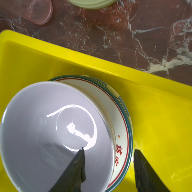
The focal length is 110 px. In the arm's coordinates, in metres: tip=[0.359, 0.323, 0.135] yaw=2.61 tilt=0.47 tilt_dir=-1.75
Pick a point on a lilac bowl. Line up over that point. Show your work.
Lilac bowl: pixel (49, 132)
Going straight down, the gripper lands at: (111, 140)
Offset right in the picture ≈ -0.111 m
Offset up in the picture ≈ -0.014 m (measured parallel to the ground, though from here the point appears above the landing spot)
Picture right, in the arm's axes = (cos(yaw), sin(yaw)) = (cos(2.61), sin(2.61)) = (-0.862, 0.507)
Picture up, in the arm's axes = (-sin(yaw), cos(yaw)) = (-0.507, -0.862)
Move = offset right * picture right + offset up * picture up = -0.111 * (-0.862, 0.507) + (-0.014) * (-0.507, -0.862) = (0.103, -0.044) m
Goal = tip + move = (0.359, 0.323) + (0.103, -0.044) = (0.462, 0.279) m
Distance to move = sqrt(0.103^2 + (-0.044)^2) = 0.112 m
Lined up to begin with (within 0.02 m)? 0.112 >= 0.02, so no
